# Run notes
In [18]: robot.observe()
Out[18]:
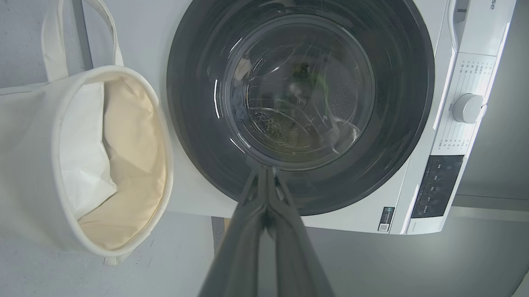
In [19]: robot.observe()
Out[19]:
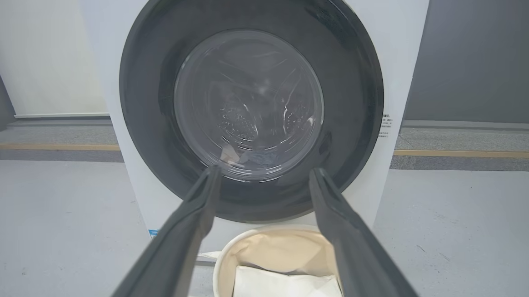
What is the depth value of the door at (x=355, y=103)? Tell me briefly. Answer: Its depth is about 38 cm.
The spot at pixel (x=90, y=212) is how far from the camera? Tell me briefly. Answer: Somewhere near 92 cm.
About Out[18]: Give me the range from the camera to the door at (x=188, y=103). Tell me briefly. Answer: Maybe 43 cm.
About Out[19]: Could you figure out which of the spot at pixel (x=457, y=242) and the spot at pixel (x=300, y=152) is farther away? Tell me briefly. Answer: The spot at pixel (x=457, y=242) is further away.
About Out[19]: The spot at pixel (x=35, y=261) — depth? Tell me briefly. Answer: 70 cm from the camera.
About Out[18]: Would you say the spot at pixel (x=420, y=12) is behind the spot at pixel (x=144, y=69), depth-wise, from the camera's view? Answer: nope
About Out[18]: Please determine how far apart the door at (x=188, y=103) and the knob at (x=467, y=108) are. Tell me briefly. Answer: Around 55 cm.
